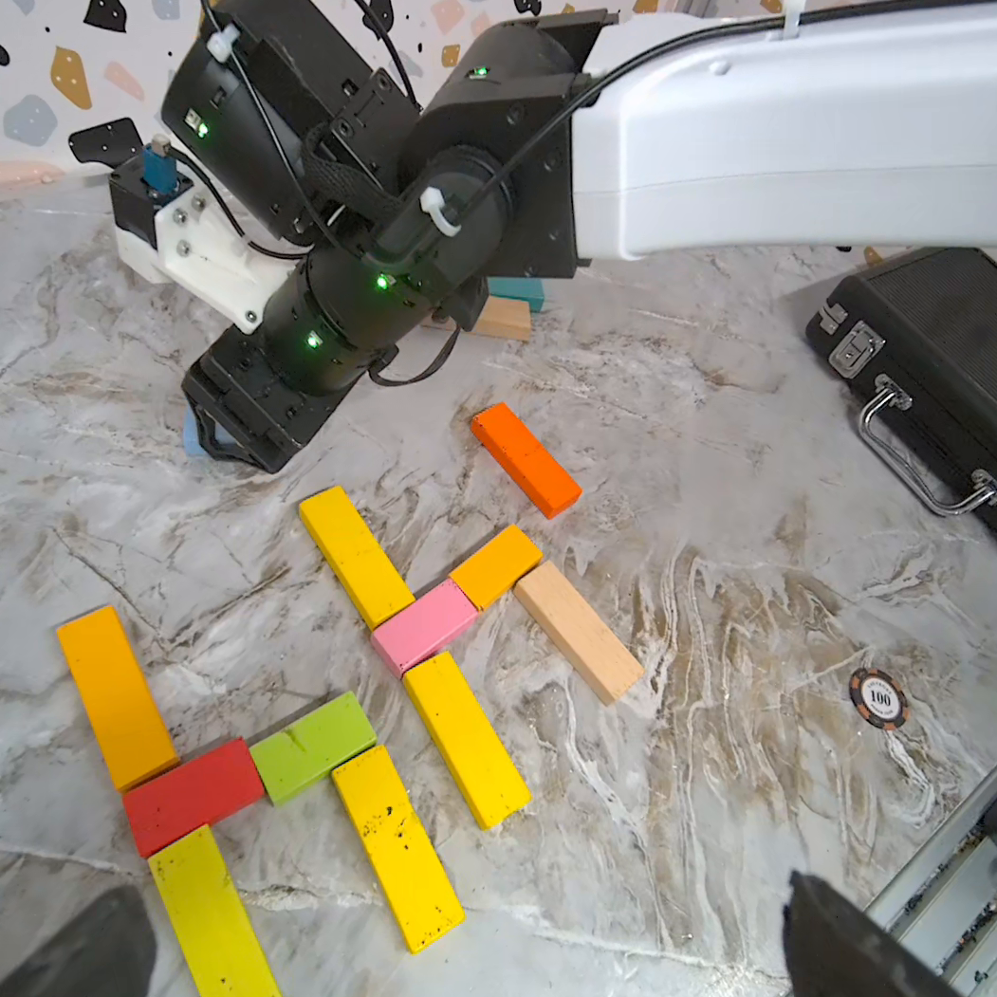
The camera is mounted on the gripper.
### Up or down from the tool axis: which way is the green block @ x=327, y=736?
down

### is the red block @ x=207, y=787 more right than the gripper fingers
no

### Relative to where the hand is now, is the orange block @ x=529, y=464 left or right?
right

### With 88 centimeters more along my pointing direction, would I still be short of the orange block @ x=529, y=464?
no

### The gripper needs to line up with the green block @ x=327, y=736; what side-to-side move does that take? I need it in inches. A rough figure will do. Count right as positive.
-3

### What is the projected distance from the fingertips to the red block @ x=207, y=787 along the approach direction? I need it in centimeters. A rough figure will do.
17

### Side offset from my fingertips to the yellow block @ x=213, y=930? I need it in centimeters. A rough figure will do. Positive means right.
-11

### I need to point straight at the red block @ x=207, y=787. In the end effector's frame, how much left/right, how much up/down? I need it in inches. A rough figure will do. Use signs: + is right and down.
-5, 6

